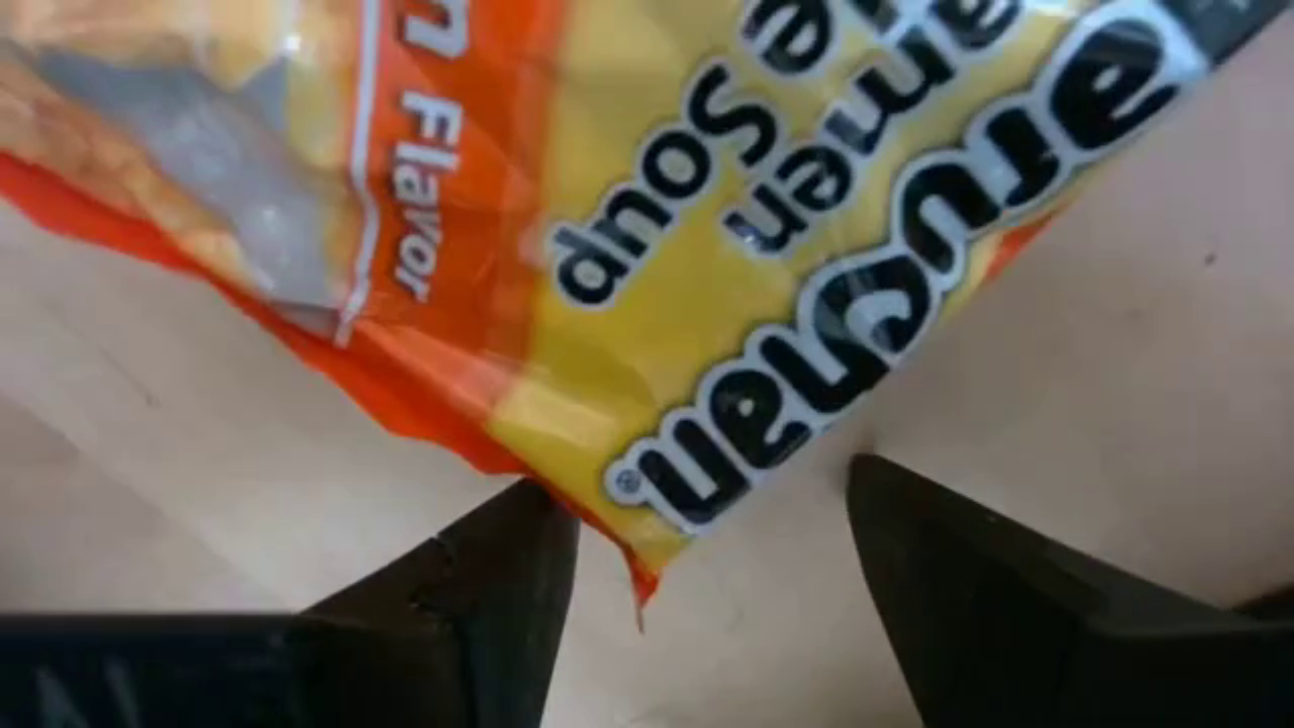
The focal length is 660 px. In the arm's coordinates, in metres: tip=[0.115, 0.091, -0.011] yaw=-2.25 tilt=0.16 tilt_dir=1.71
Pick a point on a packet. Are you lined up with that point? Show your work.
Packet: pixel (603, 221)
Where the gripper would land: (712, 477)
Error right in the picture ≈ -0.012 m
Error up in the picture ≈ 0.050 m
Picture right, in the arm's axes = (cos(yaw), sin(yaw)) = (cos(-2.25), sin(-2.25)) = (-0.628, -0.778)
Picture up, in the arm's axes = (-sin(yaw), cos(yaw)) = (0.778, -0.628)
Move = error right × picture right + error up × picture up = -0.012 × (-0.628, -0.778) + 0.050 × (0.778, -0.628) = (0.046, -0.022) m
Target = tip + move = (0.115, 0.091) + (0.046, -0.022) = (0.161, 0.069) m
Length of the move = √(0.046² + (-0.022)²) = 0.051 m
Lined up (within 0.02 m)? 0.051 ≥ 0.02, so no
